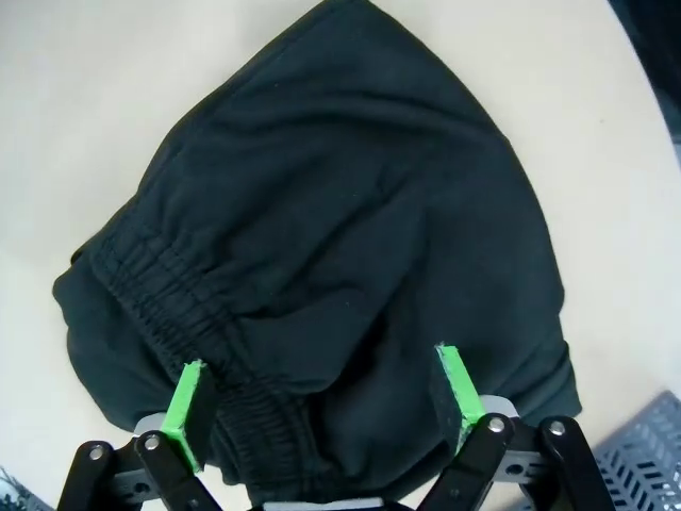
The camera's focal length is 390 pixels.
the black garment at pixel x=319, y=234 depth from viewpoint:
13.6 cm
closest to lens, the surface at x=575, y=194 or the surface at x=208, y=85:
The surface at x=208, y=85
d(the surface at x=575, y=194, the black garment at pixel x=319, y=234):
13.1 cm
the surface at x=468, y=142 distance from lens:
13.3 cm
the surface at x=616, y=325 camera depth:
20.1 cm
the surface at x=543, y=28 camera distance:
13.7 cm
3D distance between the surface at x=543, y=28 and the surface at x=468, y=142:
7.8 cm
